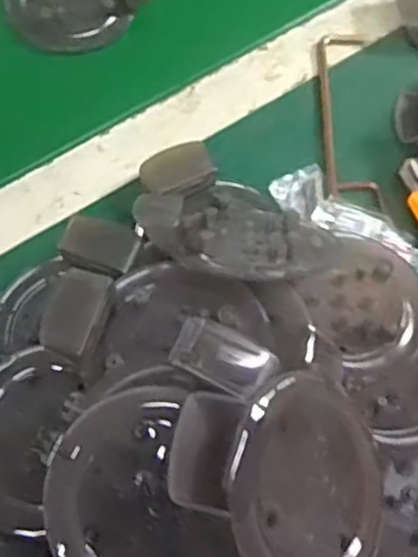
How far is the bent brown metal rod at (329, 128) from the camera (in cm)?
41.7
